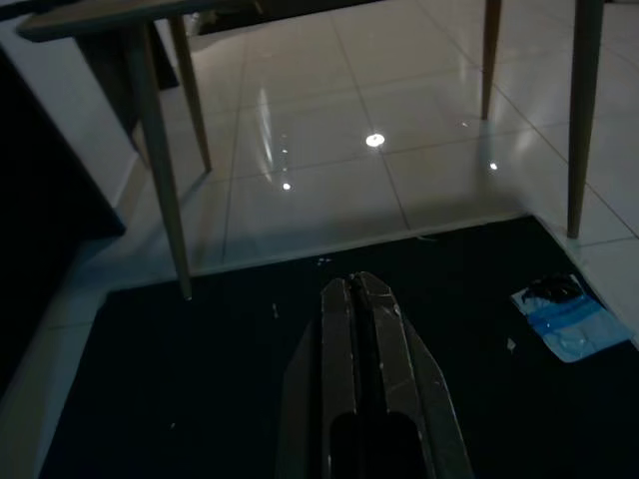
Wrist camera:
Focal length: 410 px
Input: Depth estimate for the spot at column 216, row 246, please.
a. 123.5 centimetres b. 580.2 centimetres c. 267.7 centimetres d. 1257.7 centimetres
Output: a.
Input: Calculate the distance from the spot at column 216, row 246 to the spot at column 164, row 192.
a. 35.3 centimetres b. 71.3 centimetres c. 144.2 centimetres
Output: a.
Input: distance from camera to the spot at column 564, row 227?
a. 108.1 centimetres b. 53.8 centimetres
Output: a.
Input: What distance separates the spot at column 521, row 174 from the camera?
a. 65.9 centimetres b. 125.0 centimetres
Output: b.
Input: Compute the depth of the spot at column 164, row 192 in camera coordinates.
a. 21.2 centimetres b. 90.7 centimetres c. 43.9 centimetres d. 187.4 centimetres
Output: b.
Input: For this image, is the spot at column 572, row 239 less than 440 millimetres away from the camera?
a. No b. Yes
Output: a.
